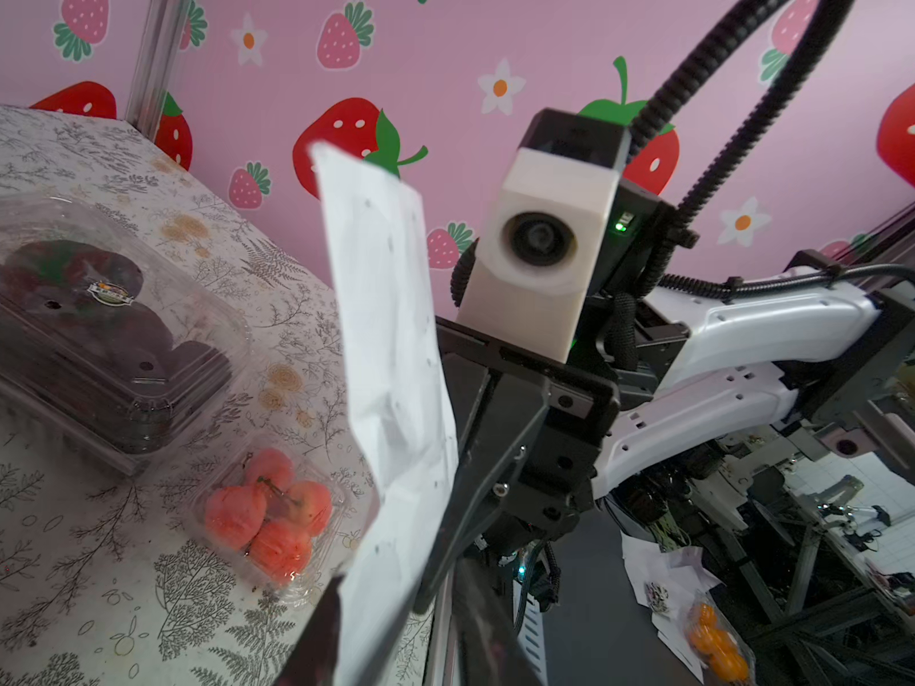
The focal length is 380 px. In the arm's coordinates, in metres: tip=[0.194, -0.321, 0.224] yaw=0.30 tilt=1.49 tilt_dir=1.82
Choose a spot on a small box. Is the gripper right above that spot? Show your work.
Small box: at (269, 510)
Going straight down, the gripper lands: below the image
Offset right in the image ≈ -0.012 m
Offset up in the image ≈ 0.123 m
Image right, in the arm's axes = (cos(yaw), sin(yaw)) = (cos(0.30), sin(0.30)) = (0.955, 0.296)
Image up, in the arm's axes = (-sin(yaw), cos(yaw)) = (-0.296, 0.955)
Move = offset right * image right + offset up * image up = -0.012 * (0.955, 0.296) + 0.123 * (-0.296, 0.955) = (-0.048, 0.114) m
Goal = tip + move = (0.194, -0.321) + (-0.048, 0.114) = (0.146, -0.207) m
Length of the move = sqrt((-0.048)^2 + 0.114^2) = 0.124 m
Lined up (within 0.02 m)? 0.124 >= 0.02, so no
